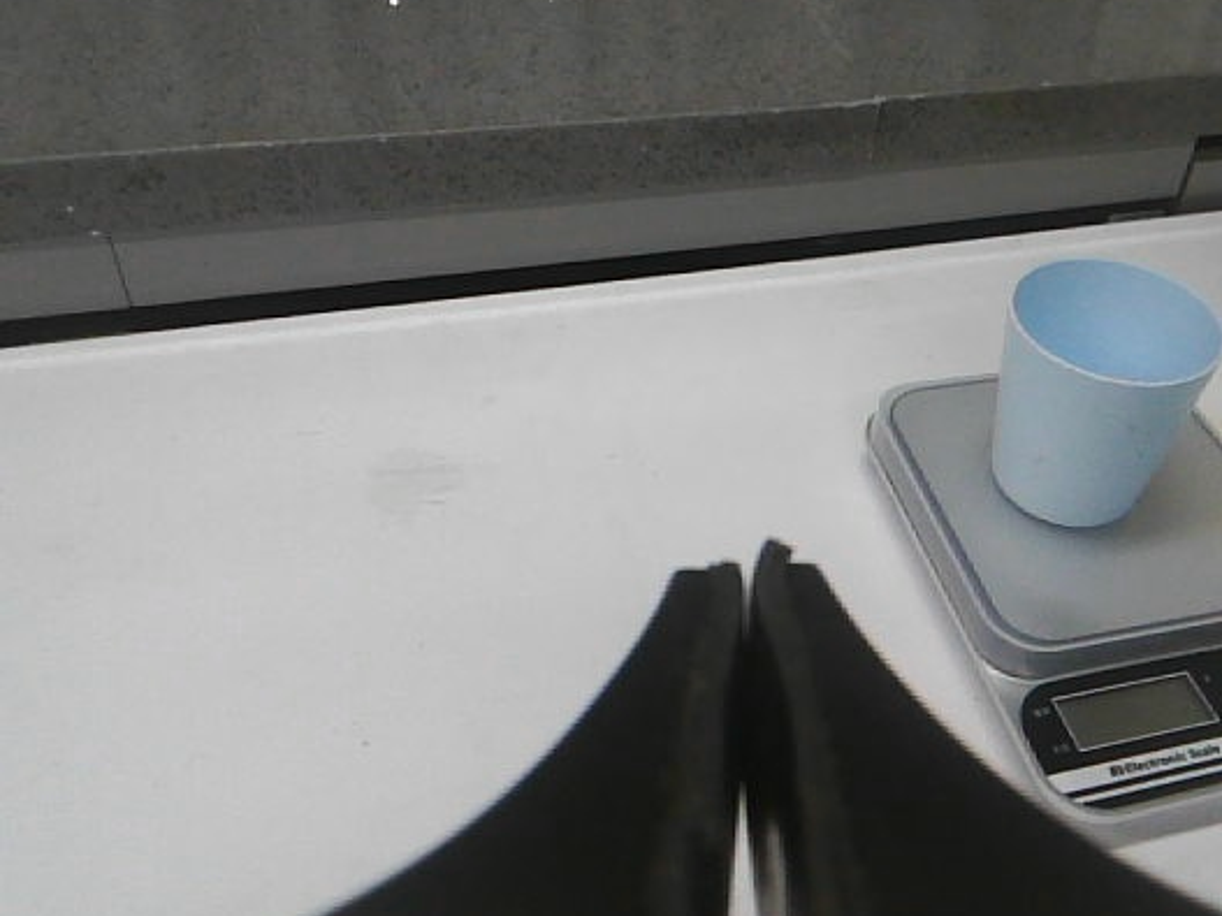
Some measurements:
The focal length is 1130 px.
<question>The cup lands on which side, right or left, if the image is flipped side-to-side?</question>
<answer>left</answer>
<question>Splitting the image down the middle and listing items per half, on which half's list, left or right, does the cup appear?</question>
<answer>right</answer>
